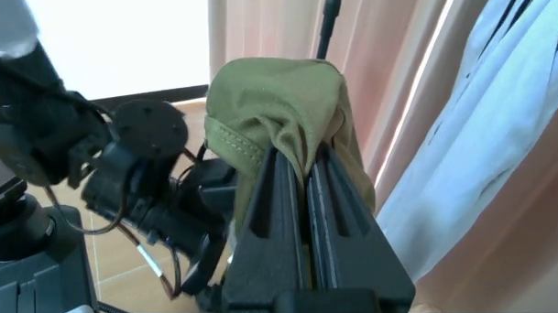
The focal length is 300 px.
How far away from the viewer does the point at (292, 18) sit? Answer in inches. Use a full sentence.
The point at (292, 18) is at a depth of 31.5 inches.
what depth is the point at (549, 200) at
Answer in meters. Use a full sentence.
The point at (549, 200) lies at roughly 0.445 meters from the camera.
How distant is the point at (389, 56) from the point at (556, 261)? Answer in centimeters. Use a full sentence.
Taking depth into account, the point at (556, 261) and the point at (389, 56) are 45.3 centimeters apart.
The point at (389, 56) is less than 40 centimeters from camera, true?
no
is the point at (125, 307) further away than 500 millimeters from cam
yes
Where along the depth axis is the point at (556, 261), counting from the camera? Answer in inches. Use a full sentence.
Relative to the camera, the point at (556, 261) sits at a depth of 18.1 inches.
